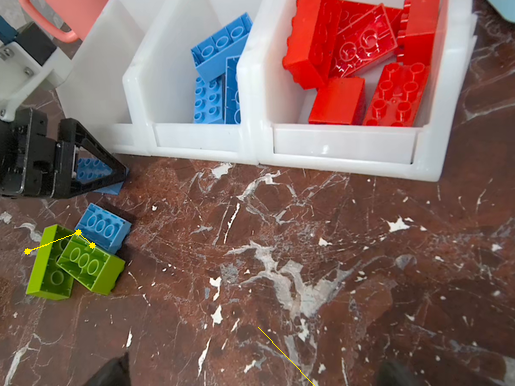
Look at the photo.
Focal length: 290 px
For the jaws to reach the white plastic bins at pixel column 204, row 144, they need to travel 3 cm to the left, 2 cm up and 18 cm forward.
